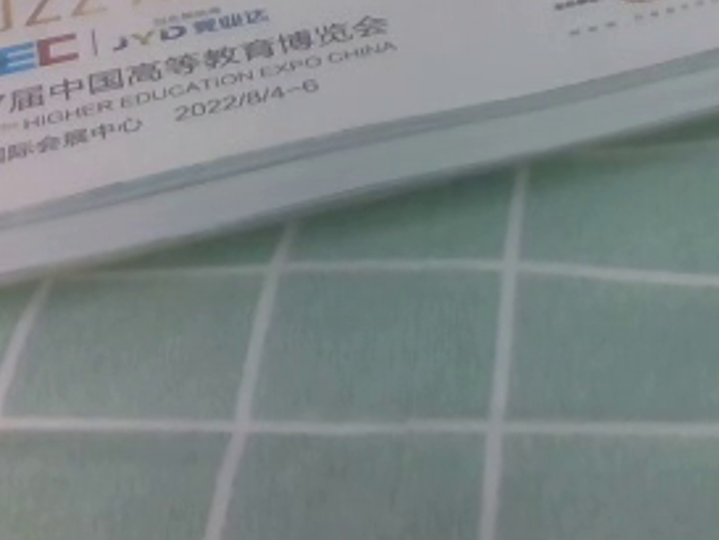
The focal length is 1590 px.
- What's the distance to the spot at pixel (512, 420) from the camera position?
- It's roughly 27.3cm from the lens.
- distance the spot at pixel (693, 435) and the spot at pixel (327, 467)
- About 6.2cm, straight-line.
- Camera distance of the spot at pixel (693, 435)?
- I'd estimate 26.6cm.
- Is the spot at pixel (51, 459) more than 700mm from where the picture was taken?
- no
